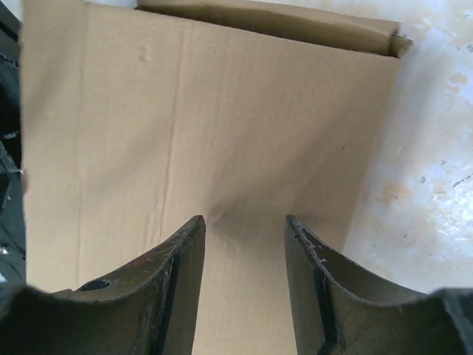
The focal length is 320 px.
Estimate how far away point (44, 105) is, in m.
0.155
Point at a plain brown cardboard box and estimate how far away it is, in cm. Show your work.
Position in the image: (194, 117)
Edge pixels: (24, 164), (359, 185)
Size in pixels = sqrt((359 - 24)^2 + (185 - 164)^2) = 336 px
Real size: about 17.0 cm
Depth = focal length * real size / size in pixels = 320 * 17.0 / 336 = 16.2 cm
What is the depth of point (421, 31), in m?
0.144
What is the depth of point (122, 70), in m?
0.145
